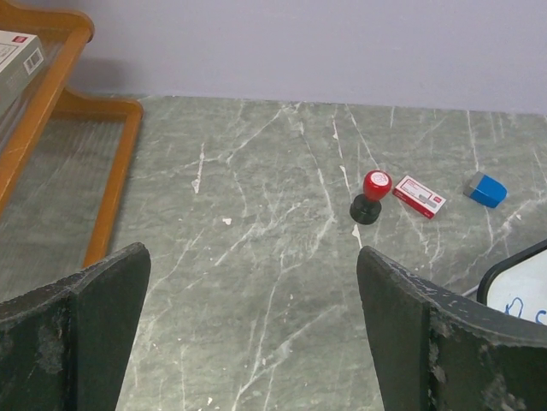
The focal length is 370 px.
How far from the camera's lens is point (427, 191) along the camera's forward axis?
55.3 cm

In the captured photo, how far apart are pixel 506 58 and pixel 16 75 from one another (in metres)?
0.726

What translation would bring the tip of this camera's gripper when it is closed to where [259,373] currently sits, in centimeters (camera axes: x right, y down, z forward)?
(-0.7, 16.0, 24.0)

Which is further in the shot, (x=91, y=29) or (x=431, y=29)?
(x=431, y=29)

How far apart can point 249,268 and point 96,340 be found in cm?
36.6

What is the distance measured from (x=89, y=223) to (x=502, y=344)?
50.2 centimetres

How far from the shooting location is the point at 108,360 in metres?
0.108

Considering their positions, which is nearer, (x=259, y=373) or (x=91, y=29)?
(x=259, y=373)

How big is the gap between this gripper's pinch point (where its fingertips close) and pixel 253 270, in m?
0.319

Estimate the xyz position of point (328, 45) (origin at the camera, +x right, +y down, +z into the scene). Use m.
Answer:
(0.090, -0.260, 0.603)

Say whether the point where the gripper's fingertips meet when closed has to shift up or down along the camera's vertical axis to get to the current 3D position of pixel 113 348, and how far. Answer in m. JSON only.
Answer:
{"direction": "down", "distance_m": 0.026}

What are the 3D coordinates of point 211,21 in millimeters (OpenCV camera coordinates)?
(-95, -281, 563)

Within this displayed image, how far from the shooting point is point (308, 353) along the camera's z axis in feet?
1.335

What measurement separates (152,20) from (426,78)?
0.471 meters

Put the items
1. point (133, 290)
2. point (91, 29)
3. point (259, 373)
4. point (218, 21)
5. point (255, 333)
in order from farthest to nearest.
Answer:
point (218, 21), point (91, 29), point (255, 333), point (259, 373), point (133, 290)

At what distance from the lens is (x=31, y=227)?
464 mm

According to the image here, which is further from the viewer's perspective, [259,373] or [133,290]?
[259,373]

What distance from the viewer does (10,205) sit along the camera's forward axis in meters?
0.481

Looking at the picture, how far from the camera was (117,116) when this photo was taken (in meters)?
0.585

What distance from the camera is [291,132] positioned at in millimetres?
626

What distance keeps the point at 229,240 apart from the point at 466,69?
1.681 feet

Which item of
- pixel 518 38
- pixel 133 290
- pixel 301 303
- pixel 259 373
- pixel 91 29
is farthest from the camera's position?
pixel 518 38

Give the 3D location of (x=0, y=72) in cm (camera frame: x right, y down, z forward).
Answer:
(-26.9, -13.1, 35.7)

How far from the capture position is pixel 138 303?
13.4 cm

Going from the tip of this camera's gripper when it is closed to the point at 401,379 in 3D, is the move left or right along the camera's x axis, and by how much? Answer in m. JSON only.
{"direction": "right", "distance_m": 0.043}

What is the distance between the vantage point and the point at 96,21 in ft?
1.822

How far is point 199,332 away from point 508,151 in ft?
1.960
